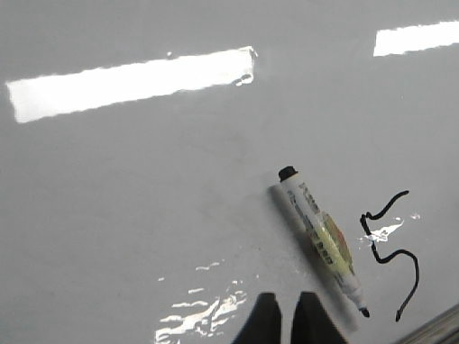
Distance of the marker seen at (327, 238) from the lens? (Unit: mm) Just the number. 324
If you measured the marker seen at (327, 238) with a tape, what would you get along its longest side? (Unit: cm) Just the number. 12.4
